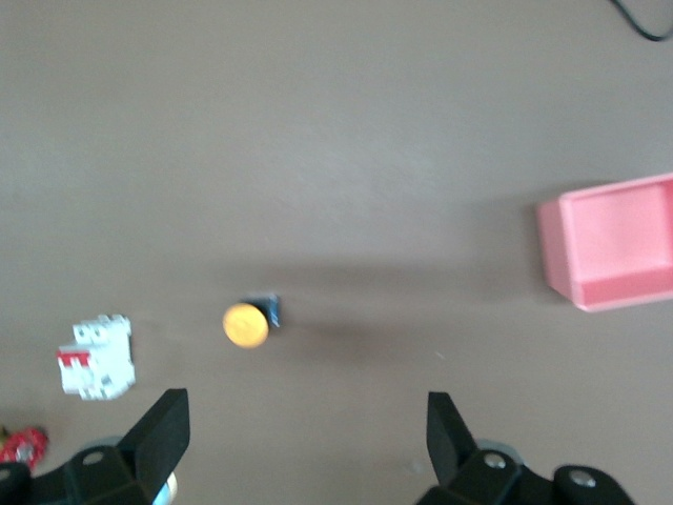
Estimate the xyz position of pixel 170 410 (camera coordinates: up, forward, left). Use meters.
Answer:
(-0.051, 0.132, 0.055)

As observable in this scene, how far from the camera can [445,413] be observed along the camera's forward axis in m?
0.130

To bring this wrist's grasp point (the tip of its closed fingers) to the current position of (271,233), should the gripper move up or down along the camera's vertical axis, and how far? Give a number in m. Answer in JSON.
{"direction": "up", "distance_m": 0.083}

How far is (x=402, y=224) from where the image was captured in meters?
0.442

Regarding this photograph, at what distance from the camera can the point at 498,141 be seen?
0.430m

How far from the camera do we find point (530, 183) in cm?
43.2

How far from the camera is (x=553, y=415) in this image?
0.455 meters

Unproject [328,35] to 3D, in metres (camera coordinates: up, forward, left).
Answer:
(0.231, 0.426, 0.011)

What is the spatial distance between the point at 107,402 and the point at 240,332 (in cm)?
22.8

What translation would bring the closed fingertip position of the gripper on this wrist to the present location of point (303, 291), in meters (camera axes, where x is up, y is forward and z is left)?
(0.018, 0.289, 0.029)

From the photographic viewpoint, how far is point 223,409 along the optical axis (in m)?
0.470

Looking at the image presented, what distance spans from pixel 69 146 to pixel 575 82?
0.550 meters

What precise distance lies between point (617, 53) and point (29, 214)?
65.9 centimetres

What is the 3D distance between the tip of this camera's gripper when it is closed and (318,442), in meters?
0.344

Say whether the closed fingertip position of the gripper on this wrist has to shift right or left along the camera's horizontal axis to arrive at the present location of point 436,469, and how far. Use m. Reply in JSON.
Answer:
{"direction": "right", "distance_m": 0.043}

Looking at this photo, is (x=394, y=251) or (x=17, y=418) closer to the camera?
(x=394, y=251)

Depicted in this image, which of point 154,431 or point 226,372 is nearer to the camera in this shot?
point 154,431

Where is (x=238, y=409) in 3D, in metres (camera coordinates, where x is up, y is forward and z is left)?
(-0.180, 0.469, 0.117)

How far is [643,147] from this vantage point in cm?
42.4

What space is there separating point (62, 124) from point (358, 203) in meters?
0.338

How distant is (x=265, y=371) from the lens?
463 mm

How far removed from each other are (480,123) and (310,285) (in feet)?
0.823

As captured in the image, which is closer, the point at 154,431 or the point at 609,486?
the point at 609,486

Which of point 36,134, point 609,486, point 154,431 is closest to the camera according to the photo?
point 609,486

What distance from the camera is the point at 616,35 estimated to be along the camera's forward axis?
1.360ft

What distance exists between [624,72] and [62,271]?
2.126 ft

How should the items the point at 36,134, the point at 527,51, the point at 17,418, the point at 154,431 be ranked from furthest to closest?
the point at 17,418 > the point at 36,134 > the point at 527,51 > the point at 154,431
